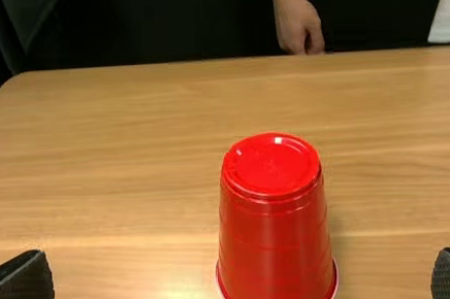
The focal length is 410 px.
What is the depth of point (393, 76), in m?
0.549
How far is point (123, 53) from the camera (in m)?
0.707
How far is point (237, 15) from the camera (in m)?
0.657
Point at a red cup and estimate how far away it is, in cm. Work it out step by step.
Pixel: (277, 270)
Edge pixels: (220, 239), (326, 223)
Size in the image = √((326 − 220)² + (239 − 223)²) = 107 px
True size ≈ 7.1 cm
Depth = focal length × true size ÷ size in the image = 410 × 7.1 ÷ 107 = 27.2 cm
